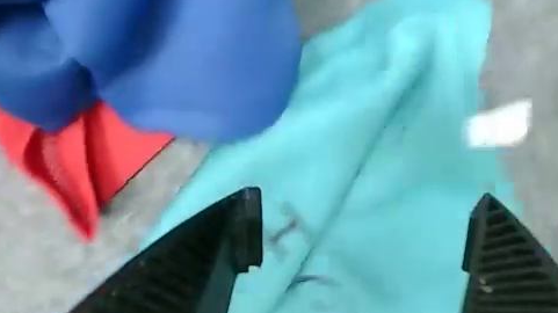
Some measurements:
Q: Say which is more distant from the camera: the red shirt @ (71, 159) or the bunched blue shirt @ (130, 4).
A: red shirt
Q: Give me the range from the camera to the white tag @ (501, 123). In cm, please. Just the number.
A: 19.8
Q: how long is the white tag @ (501, 123)
In cm, please. Just the number.
A: 2.6
